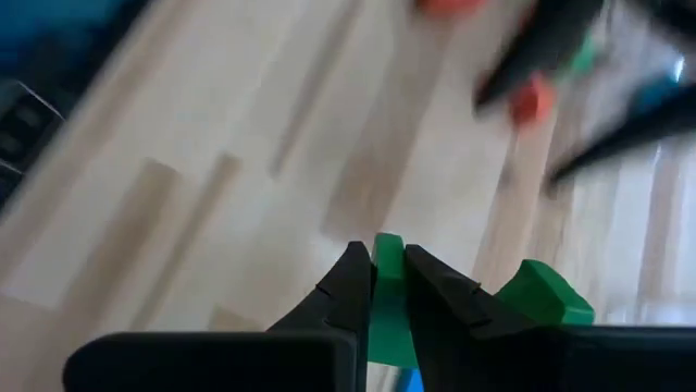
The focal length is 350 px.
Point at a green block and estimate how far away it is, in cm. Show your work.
Location: (389, 348)
Edge pixels: (392, 234), (392, 365)
Apparent size = 365 - 234 = 131 px
Physical size ≈ 3.9 cm
Depth = focal length × physical size / apparent size = 350 × 3.9 / 131 = 10.4 cm
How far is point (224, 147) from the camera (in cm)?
25.8
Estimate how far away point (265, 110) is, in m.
0.272
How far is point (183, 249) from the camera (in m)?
0.238
